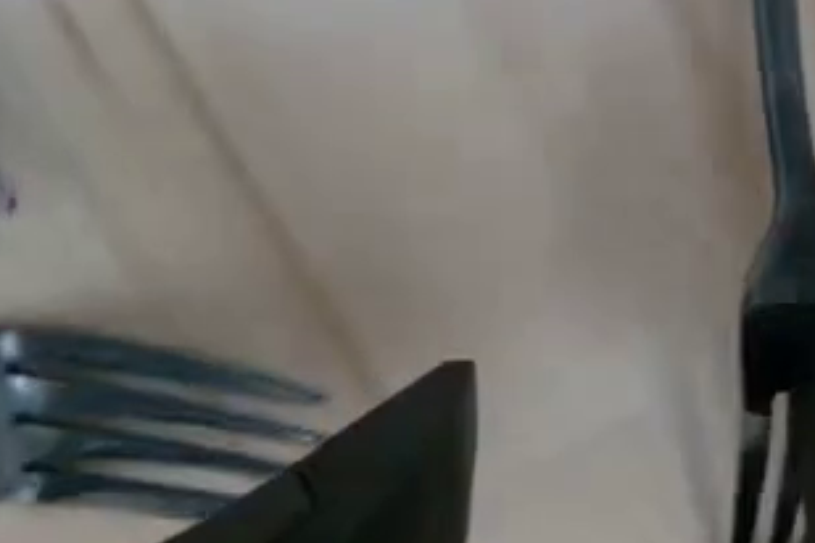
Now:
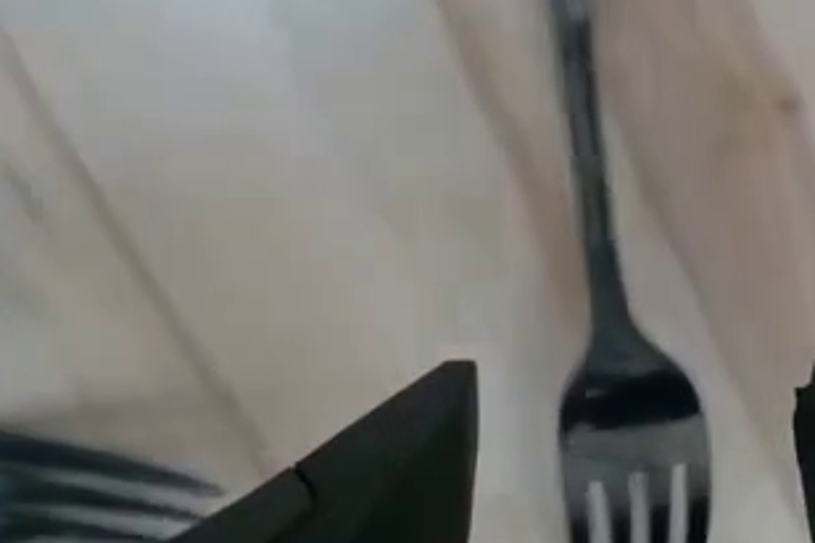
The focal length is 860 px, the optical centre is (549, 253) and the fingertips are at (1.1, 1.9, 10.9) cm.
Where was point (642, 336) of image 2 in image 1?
out of view
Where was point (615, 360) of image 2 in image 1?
[804, 247]
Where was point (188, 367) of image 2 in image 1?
[274, 256]
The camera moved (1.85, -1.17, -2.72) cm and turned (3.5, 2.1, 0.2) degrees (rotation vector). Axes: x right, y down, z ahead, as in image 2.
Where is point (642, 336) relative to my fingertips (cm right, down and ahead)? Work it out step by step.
In image 1: out of view, so can't triangulate
Depth by eye: about 15.9 cm
Right of the camera = (x - centre x) * depth / focal length = (642 - 549) * 15.9 / 860 = 1.7 cm
Down from the camera = (y - centre y) * depth / focal length = (336 - 253) * 15.9 / 860 = 1.5 cm
From the fingertips = (right, down, depth) - fingertips = (1.7, 1.5, 15.9) - (1.1, 1.9, 10.9) = (0.6, -0.4, 5.0) cm
Between the fingers? no
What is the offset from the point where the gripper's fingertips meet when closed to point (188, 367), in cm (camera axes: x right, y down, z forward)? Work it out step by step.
In image 1: (274, 256)
Lens distortion: small
Corrected for the turn = (274, 256) rotated by (-3.5, -2.1, -0.2) degrees = (238, 310)
Disparity in y = 310 - 367 = -57 px
Pixels from centre = 310 - 253 = 57 px
Depth = (focal length * move down - pixels from centre * move ahead) / disparity = (860 * (-1.17) - 57 * (-2.72)) / (-57) = (-1006.2 - (-155.04)) / (-57) = -851.16 / (-57) = 14.9 cm
Right of the camera = (x - centre x) * depth / focal length = (188 - 549) * 14.9 / 860 = -6.3 cm
Down from the camera = (y - centre y) * depth / focal length = (367 - 253) * 14.9 / 860 = 2.0 cm
From the fingertips = (right, down, depth) - fingertips = (-6.3, 2.0, 14.9) - (1.1, 1.9, 10.9) = (-7.4, 0.1, 4.0) cm
Between the fingers? no
